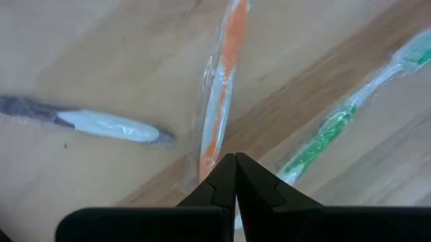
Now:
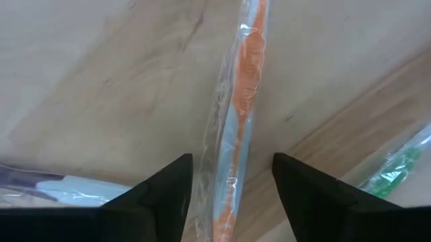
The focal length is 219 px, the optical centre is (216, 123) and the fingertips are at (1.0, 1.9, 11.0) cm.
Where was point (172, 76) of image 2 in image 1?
[176, 39]
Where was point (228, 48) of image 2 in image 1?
[221, 19]
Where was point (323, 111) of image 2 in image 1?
[287, 74]
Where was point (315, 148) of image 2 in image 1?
[282, 102]
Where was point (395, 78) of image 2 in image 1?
[339, 54]
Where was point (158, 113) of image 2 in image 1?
[162, 70]
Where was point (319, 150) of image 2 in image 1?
[285, 104]
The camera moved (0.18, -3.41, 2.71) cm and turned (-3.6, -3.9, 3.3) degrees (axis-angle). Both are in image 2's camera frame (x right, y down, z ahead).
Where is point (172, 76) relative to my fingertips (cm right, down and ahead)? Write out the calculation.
Match in image 1: (176, 39)
Lens distortion: small
Corrected for the turn = (176, 39) rotated by (3.6, 3.9, -3.3) degrees = (185, 26)
Disparity in y = 26 - 76 = -50 px
Pixels from centre = 26 - 123 = -97 px
Depth = (focal length * move down - pixels from centre * move ahead) / disparity = (219 * (-3.41) - (-97) * 2.71) / (-50) = (-746.79 - (-262.87)) / (-50) = -483.92 / (-50) = 9.7 cm
Right of the camera = (x - centre x) * depth / focal length = (172 - 216) * 9.7 / 219 = -1.9 cm
Down from the camera = (y - centre y) * depth / focal length = (76 - 123) * 9.7 / 219 = -2.1 cm
Offset = (right, down, depth) - fingertips = (-1.9, -2.1, 9.7) - (1.0, 1.9, 11.0) = (-2.9, -4.0, -1.3) cm
Between the fingers? no
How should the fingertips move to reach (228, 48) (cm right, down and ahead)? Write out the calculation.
Match in image 1: (221, 19)
Lens distortion: small
Corrected for the turn = (221, 19) rotated by (3.6, 3.9, -3.3) degrees = (230, 1)
Disparity in y = 1 - 48 = -47 px
Pixels from centre = 1 - 123 = -122 px
Depth = (focal length * move down - pixels from centre * move ahead) / disparity = (219 * (-3.41) - (-122) * 2.71) / (-47) = (-746.79 - (-330.62)) / (-47) = -416.17 / (-47) = 8.9 cm
Right of the camera = (x - centre x) * depth / focal length = (228 - 216) * 8.9 / 219 = 0.5 cm
Down from the camera = (y - centre y) * depth / focal length = (48 - 123) * 8.9 / 219 = -3.0 cm
Offset = (right, down, depth) - fingertips = (0.5, -3.0, 8.9) - (1.0, 1.9, 11.0) = (-0.5, -4.9, -2.1) cm
Between the fingers? no
